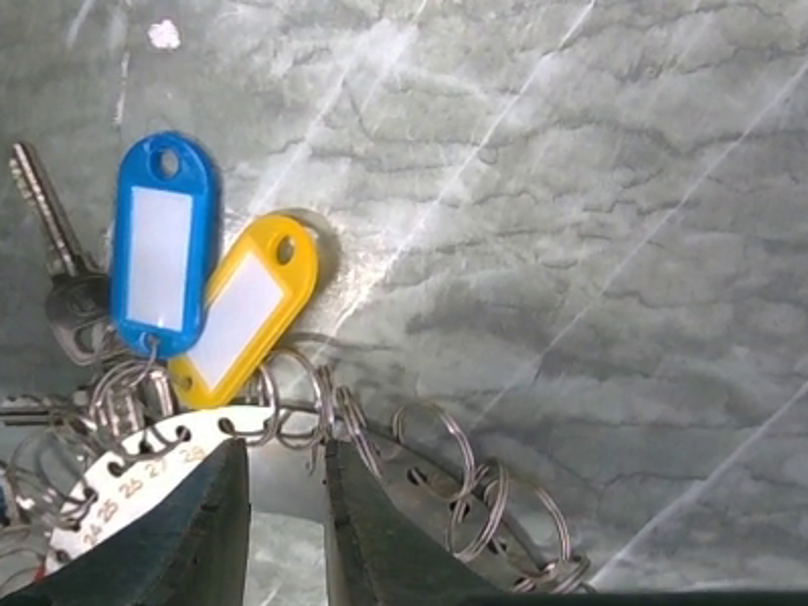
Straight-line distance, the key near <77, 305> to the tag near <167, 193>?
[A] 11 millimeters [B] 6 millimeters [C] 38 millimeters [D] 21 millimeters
[C] 38 millimeters
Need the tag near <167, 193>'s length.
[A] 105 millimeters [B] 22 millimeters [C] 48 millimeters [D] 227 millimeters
[C] 48 millimeters
